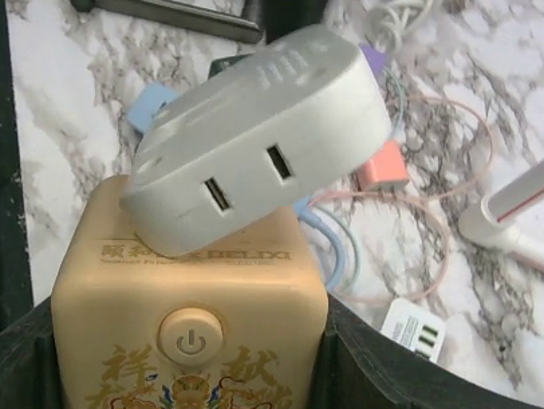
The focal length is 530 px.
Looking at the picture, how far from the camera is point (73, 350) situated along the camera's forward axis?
0.332 feet

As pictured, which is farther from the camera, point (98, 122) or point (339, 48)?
point (98, 122)

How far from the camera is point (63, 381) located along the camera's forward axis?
4.17 inches

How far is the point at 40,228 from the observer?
0.417 metres

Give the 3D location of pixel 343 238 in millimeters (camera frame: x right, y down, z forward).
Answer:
(63, 30, 480)

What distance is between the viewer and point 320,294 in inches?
4.21

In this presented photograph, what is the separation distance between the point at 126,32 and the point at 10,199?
0.687ft

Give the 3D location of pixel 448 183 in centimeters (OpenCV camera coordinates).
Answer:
(17.0, -2.0, 53.5)

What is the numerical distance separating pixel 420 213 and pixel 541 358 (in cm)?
16.2

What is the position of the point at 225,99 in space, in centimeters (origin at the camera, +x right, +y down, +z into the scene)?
(-1.0, -2.2, 11.2)

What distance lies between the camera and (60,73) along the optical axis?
0.487m

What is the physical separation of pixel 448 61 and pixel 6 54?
1.524 feet

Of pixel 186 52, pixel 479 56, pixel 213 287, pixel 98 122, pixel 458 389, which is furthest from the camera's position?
pixel 479 56

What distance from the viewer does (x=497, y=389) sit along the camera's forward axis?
0.451m

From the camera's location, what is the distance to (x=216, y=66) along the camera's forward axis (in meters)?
0.463

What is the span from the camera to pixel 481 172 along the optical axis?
21.66 inches

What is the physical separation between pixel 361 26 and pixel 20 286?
1.462 feet

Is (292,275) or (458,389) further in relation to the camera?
(292,275)

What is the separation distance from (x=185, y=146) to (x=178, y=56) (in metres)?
0.453

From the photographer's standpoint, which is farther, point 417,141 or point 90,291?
point 417,141

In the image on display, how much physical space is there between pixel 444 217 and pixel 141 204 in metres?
0.457

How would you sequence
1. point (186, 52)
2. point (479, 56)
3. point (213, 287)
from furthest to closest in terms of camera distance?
point (479, 56), point (186, 52), point (213, 287)

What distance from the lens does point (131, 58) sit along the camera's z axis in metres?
0.513
